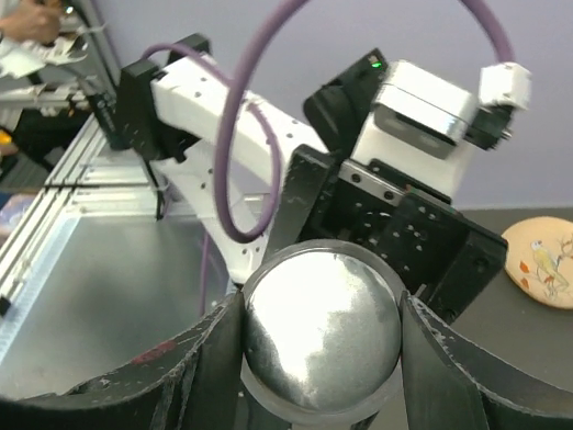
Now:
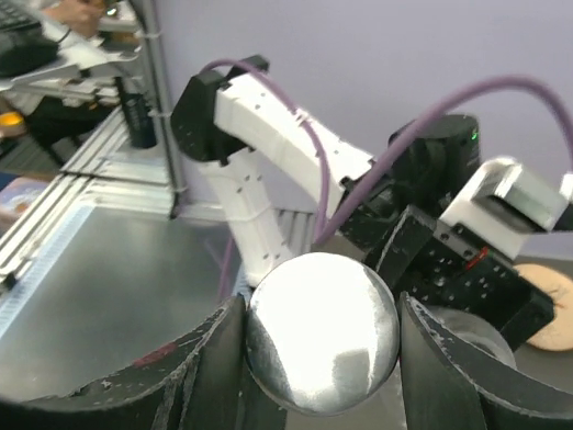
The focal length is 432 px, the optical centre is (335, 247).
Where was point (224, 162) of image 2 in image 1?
[180, 158]
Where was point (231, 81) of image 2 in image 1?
[166, 69]
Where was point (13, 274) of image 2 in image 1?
[6, 298]
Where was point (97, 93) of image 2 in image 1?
[72, 99]
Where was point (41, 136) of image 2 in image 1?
[31, 150]
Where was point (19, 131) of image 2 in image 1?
[14, 147]
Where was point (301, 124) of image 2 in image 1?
[247, 108]
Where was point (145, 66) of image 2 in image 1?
[97, 64]
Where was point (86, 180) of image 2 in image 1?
[69, 191]
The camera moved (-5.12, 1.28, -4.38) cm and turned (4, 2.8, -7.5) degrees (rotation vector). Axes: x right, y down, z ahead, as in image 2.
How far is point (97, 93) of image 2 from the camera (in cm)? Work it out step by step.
Same point in image 1: (72, 99)
Lens distortion: small
Corrected for the turn = (72, 99) rotated by (-4, -2.8, 7.5) degrees = (69, 94)
Shift in x = 69 - 97 = -28 px
Pixels from centre = 69 - 335 = -266 px
Depth = (focal length * move right - pixels from centre * move ahead) / shift = (432 * (-5.12) - (-266) * (-4.38)) / (-28) = (-2211.84 - 1165.08) / (-28) = -3376.92 / (-28) = 120.6 cm
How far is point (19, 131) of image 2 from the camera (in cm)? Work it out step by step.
Same point in image 1: (14, 147)
Lens distortion: too large to triangulate
Estimated depth ~ 234.0 cm
